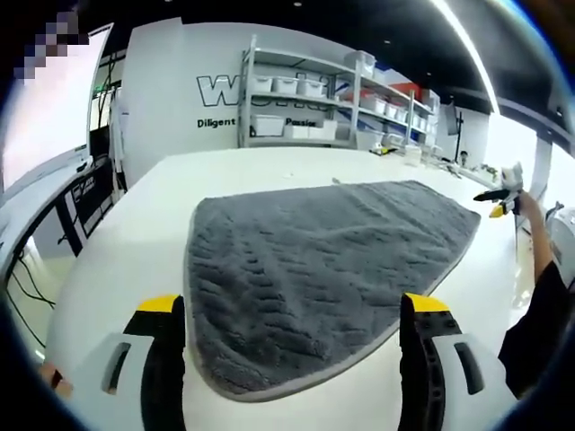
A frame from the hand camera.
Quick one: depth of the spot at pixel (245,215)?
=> Approximately 29.7 cm.
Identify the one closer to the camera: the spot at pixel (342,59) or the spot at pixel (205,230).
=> The spot at pixel (205,230) is closer.
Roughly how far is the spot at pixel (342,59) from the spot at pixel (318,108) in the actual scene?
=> Around 115.4 cm, point to point.
